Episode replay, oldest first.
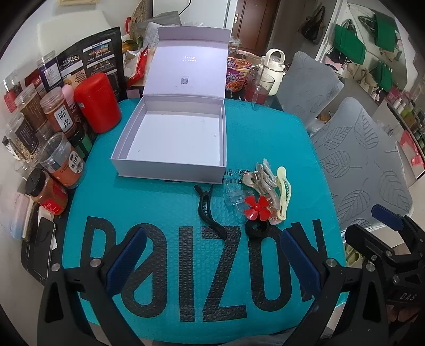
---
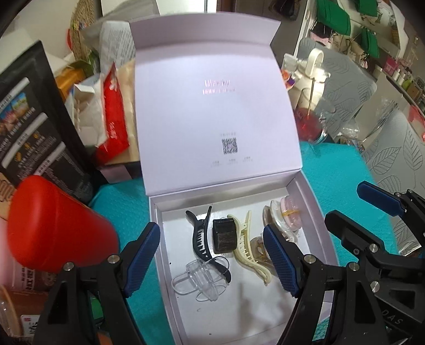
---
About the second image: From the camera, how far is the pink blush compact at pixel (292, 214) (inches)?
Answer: 8.5 in.
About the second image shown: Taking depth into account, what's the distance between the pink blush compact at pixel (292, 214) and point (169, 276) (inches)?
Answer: 7.4 in.
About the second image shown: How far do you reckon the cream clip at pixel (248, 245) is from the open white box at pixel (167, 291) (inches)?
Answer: 4.5 in.
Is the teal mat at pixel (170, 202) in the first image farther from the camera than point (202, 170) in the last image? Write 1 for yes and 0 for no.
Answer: 1
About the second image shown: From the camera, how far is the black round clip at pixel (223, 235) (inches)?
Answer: 7.6 in.
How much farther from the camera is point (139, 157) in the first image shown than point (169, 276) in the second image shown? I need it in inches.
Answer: 6.1 in.
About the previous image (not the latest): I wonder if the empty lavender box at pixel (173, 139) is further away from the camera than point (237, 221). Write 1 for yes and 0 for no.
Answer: 1
